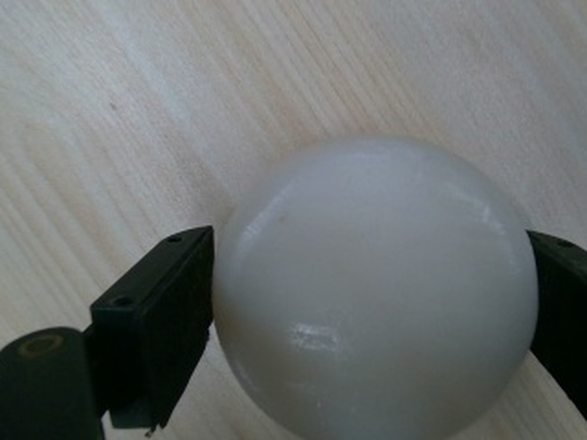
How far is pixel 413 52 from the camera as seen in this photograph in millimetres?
98

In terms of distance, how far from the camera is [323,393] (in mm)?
74

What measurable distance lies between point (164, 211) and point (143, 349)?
0.054 m

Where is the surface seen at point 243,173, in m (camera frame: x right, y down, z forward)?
(-0.013, -0.013, 0.108)

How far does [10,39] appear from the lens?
0.109 metres

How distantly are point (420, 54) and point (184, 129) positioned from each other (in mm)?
64

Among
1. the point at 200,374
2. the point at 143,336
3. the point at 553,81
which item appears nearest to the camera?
the point at 143,336

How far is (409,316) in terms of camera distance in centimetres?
7.0

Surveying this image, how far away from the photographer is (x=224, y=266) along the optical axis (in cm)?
7.6

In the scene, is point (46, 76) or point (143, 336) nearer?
point (143, 336)

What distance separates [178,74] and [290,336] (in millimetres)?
73

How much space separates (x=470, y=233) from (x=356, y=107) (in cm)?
4.8

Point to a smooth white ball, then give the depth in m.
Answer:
[375, 286], 0.070 m

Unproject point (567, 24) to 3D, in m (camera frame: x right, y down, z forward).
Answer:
(0.068, -0.049, 0.093)

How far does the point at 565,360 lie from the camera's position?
0.072m

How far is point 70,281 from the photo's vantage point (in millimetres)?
118

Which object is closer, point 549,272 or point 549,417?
point 549,272

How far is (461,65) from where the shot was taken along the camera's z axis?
3.84 inches
